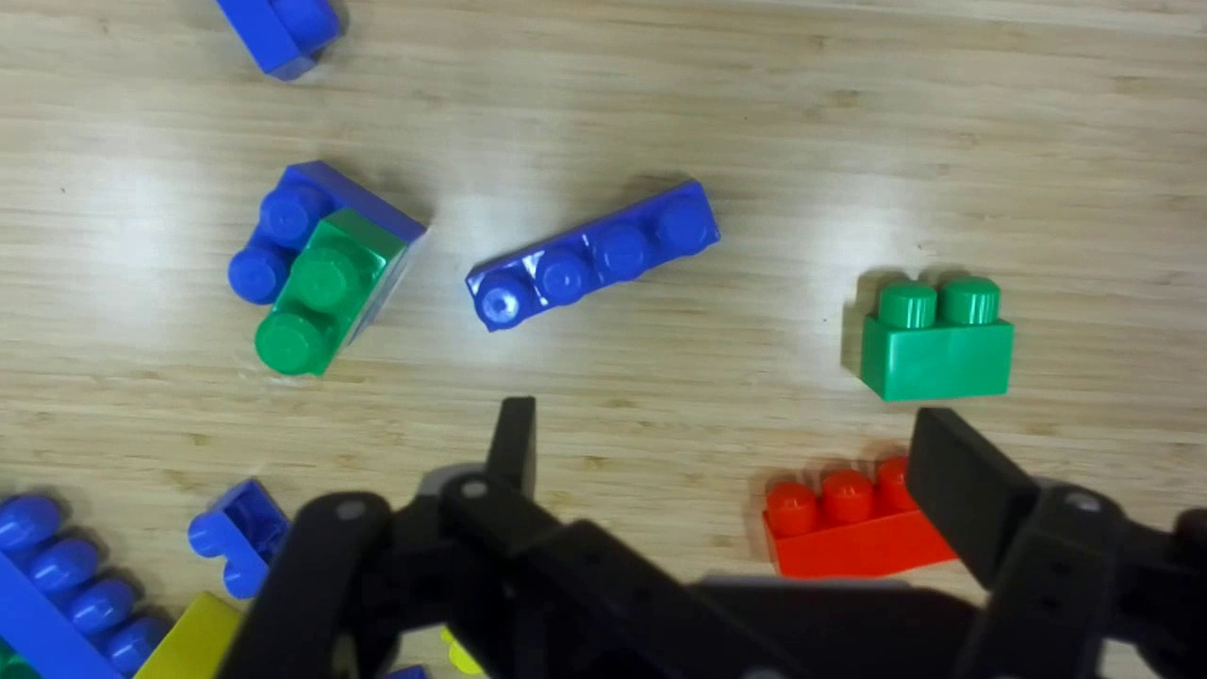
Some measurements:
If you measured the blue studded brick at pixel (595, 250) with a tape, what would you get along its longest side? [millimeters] ~123 mm
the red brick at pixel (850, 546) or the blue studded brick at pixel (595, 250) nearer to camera The blue studded brick
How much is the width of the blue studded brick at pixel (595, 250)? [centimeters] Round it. ~3 cm
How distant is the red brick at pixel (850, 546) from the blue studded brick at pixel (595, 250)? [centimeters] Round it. ~23 cm
